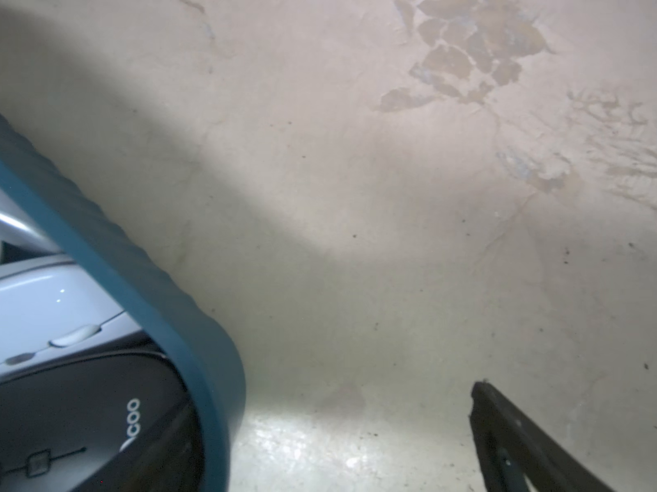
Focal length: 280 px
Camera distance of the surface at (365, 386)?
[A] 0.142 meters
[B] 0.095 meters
[A]

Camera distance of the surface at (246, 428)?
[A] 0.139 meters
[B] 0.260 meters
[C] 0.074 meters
[A]

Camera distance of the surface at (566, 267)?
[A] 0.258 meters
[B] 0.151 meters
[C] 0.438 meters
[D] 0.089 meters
[B]

